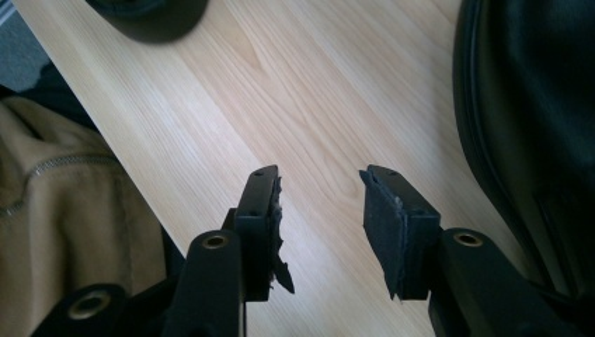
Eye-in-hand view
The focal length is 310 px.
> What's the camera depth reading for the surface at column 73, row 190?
approx. 22.5 centimetres
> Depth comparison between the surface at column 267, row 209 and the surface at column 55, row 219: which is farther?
the surface at column 55, row 219
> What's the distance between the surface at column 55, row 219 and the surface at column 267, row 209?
approx. 21.4 centimetres
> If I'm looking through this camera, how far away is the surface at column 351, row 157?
approx. 19.0 centimetres
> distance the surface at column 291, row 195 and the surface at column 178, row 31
approx. 14.4 centimetres
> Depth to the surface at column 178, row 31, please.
approx. 21.9 centimetres
